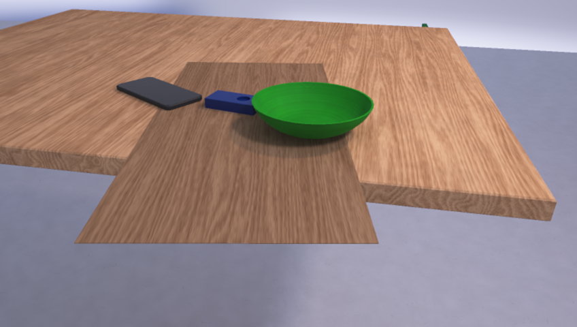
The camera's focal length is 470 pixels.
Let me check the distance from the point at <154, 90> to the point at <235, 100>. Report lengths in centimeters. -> 15.9
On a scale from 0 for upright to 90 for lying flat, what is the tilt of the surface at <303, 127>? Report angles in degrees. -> 29
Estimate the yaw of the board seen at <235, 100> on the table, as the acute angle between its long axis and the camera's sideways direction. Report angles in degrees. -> 21
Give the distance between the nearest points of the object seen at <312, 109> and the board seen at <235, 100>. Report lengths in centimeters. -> 2.2
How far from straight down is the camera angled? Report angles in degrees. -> 62
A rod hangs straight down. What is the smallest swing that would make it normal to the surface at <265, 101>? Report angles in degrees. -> 53
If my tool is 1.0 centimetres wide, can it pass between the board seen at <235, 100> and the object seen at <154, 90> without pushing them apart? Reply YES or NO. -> YES
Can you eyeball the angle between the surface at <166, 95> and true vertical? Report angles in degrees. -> 90
